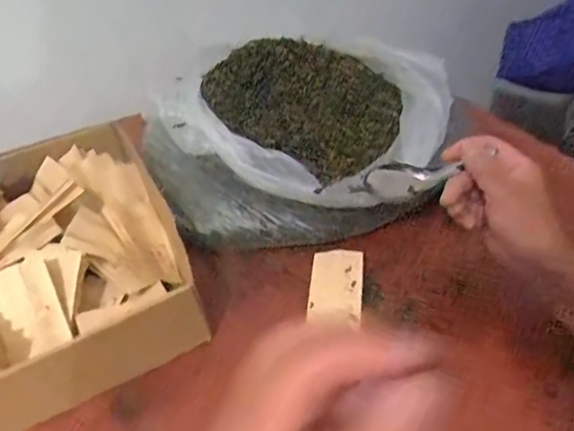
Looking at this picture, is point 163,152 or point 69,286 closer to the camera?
point 69,286

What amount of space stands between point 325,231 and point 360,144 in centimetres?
11.6

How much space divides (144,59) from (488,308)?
0.60m

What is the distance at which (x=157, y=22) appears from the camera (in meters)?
0.73

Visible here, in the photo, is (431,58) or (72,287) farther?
(431,58)

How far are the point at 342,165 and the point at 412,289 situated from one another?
17.1 cm

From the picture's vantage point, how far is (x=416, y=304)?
484 mm

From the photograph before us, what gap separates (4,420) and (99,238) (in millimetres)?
174

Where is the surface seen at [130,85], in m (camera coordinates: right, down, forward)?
(-0.250, -0.209, 0.819)

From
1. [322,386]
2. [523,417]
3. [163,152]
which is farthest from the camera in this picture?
[163,152]

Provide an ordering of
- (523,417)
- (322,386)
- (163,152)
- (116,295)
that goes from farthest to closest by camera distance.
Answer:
(163,152)
(116,295)
(523,417)
(322,386)

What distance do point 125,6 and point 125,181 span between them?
12.67 inches

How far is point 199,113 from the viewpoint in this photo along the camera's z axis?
535 mm

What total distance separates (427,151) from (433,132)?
0.076 ft

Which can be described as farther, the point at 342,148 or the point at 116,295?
the point at 342,148

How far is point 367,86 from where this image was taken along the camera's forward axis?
585mm

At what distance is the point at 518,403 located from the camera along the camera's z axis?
42.7 centimetres

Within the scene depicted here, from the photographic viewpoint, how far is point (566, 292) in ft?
1.37

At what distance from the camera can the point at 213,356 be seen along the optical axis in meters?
0.48

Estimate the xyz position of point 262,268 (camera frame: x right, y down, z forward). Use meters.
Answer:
(-0.026, 0.054, 0.526)

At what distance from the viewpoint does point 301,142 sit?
1.930 ft

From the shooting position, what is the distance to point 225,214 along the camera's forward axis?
1.764 ft

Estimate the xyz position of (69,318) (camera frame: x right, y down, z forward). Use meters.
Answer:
(-0.189, 0.090, 0.444)
